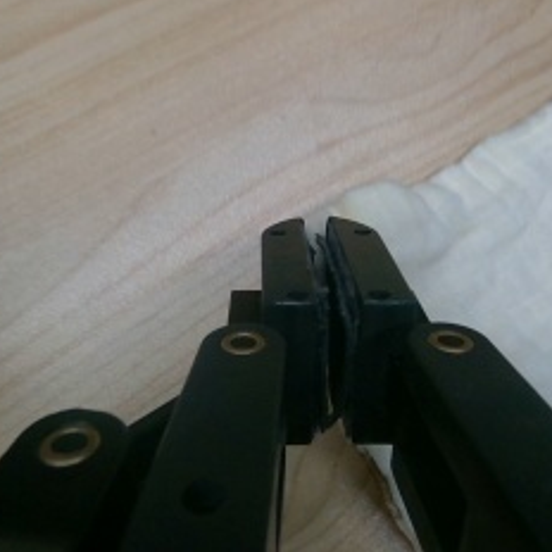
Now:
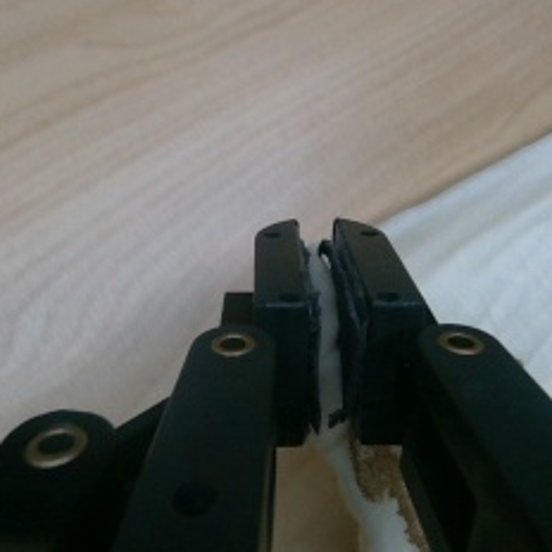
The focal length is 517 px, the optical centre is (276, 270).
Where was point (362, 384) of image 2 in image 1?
on the gripper
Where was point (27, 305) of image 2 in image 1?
hidden
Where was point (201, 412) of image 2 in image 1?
on the gripper
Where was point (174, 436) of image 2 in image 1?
on the gripper
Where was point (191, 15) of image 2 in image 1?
[438, 57]
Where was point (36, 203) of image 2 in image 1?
hidden
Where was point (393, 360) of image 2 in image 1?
on the gripper
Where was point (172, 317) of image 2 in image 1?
hidden
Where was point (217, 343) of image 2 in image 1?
on the gripper
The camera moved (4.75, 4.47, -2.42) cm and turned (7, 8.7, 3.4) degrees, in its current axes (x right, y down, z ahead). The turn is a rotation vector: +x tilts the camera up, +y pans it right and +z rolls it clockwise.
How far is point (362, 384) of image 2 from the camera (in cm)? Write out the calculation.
In image 1: it moves with the camera, so can't triangulate
Estimated depth: about 8.2 cm
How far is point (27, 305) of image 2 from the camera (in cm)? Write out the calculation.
In image 1: hidden, so can't triangulate
Estimated depth: about 12.9 cm
